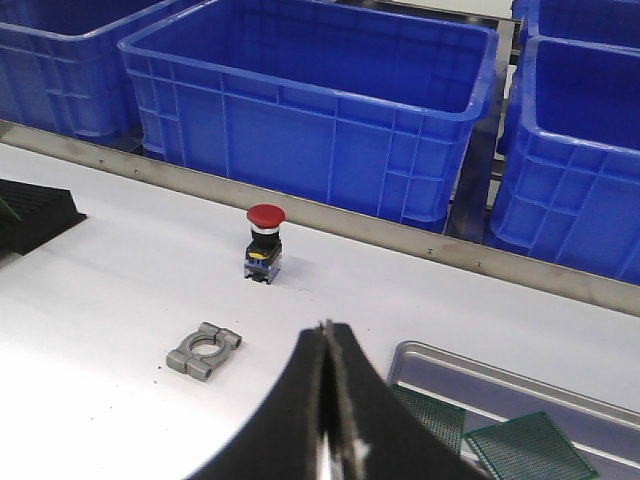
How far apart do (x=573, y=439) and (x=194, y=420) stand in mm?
293

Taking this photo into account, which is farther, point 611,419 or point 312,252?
point 312,252

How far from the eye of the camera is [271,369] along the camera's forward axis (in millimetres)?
418

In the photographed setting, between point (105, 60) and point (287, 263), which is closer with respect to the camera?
point (287, 263)

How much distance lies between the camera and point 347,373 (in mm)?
89

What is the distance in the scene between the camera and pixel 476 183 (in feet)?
2.19

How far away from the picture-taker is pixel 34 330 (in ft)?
1.41

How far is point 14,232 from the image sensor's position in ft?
1.65

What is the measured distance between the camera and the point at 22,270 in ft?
1.62

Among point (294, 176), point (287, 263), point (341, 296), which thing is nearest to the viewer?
point (341, 296)

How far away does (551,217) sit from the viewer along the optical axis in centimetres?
52.3

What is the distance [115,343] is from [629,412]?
17.03 inches

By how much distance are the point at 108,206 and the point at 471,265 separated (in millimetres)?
448

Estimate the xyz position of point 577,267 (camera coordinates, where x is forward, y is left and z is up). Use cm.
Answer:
(54.6, -28.6, -4.3)

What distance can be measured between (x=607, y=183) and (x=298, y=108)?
322 millimetres

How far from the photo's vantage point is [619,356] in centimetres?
47.9

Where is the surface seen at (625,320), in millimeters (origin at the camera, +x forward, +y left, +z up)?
(528, -327, -98)
